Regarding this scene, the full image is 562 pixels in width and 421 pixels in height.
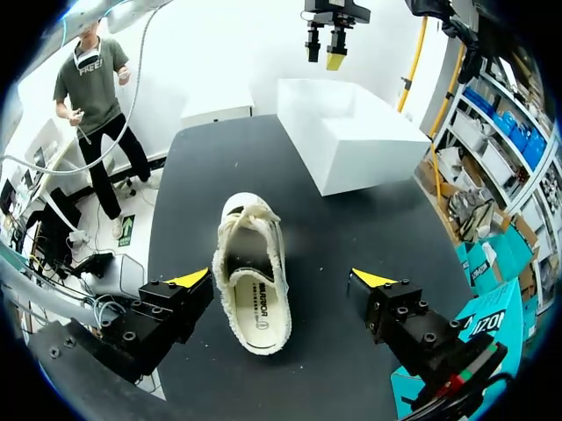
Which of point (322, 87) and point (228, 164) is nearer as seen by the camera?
point (228, 164)

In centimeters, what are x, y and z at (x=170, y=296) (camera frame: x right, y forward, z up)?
(-5.0, 6.5, -3.9)

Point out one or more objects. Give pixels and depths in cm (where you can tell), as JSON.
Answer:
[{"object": "shoe", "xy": [253, 281]}, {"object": "pale insole", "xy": [256, 320], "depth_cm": 21.7}]

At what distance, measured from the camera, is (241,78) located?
1.098m

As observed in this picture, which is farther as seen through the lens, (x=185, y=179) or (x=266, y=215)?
(x=185, y=179)

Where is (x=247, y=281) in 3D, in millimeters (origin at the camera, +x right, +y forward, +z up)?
(-52, 253, -108)

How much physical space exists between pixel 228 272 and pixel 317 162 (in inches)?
10.82

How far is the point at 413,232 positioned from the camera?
33.6 centimetres

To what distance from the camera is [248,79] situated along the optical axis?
1.118m

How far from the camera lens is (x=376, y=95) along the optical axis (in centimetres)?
136.7

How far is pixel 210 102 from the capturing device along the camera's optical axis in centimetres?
103.1

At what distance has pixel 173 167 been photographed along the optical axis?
42.8cm

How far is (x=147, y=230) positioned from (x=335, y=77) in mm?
1917

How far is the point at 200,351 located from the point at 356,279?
0.875 ft

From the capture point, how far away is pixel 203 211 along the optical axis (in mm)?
351

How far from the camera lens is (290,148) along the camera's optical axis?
0.477m

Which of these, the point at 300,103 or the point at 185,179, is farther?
the point at 185,179

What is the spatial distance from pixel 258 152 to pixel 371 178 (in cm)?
28.8
